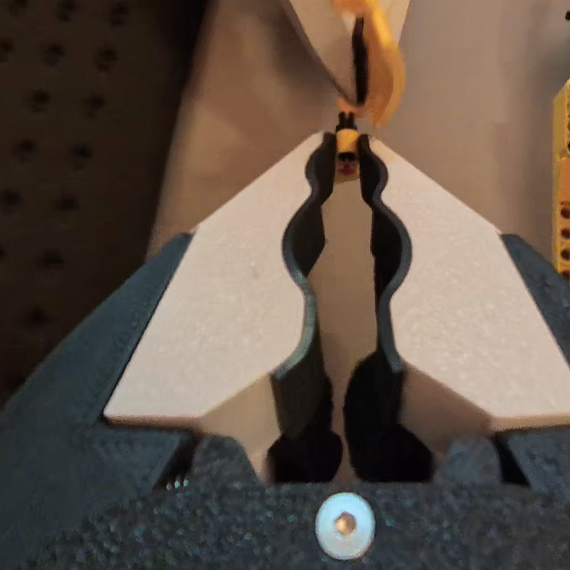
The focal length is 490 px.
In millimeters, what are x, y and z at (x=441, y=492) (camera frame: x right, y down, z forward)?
(17, 21, 56)

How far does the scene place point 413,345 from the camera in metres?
0.074

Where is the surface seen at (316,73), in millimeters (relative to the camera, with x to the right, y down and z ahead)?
(14, -94, 201)

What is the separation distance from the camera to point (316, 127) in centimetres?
20.0

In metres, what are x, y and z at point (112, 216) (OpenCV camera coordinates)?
(-0.065, -0.029, 0.200)

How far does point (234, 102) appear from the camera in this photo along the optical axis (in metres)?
0.209

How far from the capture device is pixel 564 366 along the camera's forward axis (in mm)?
68

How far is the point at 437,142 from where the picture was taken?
0.189 metres

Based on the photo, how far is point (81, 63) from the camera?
202 mm

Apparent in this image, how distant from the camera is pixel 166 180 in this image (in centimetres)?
21.3

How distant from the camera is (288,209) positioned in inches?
3.99

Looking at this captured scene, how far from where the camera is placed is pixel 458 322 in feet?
0.250
